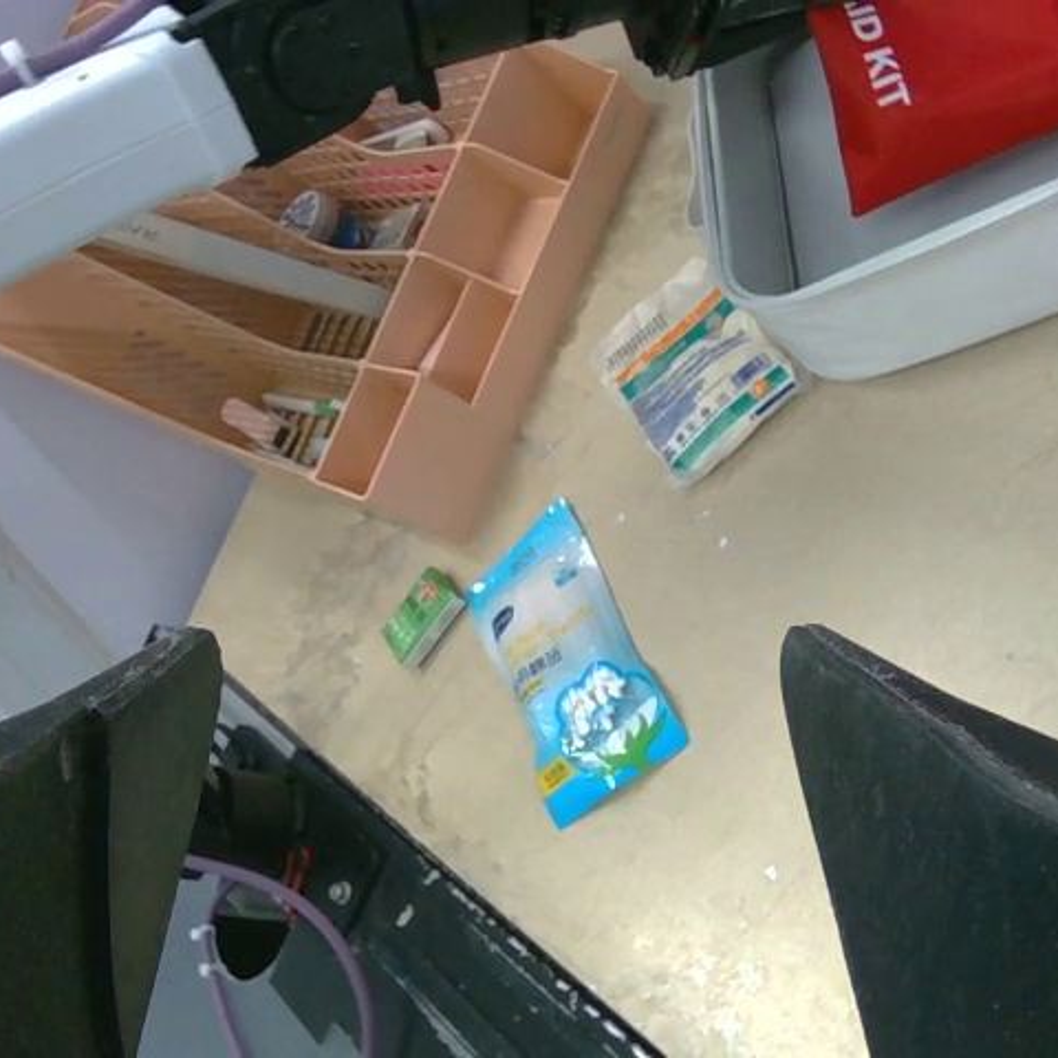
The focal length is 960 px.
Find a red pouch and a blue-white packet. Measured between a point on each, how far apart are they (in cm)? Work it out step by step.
Red pouch: pixel (962, 76), depth ≈ 40.7 cm
Blue-white packet: pixel (552, 633), depth ≈ 54.1 cm
Difference in the image plane ≈ 30.4 cm
Depth difference = 54.1 − 40.7 = 13.4 cm
Distance = √(difference in the image plane² + depth difference²) = √(30.4² + 13.4²) = 33.2 cm
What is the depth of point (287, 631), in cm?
73.8
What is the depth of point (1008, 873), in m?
0.082
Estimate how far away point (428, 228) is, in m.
0.622
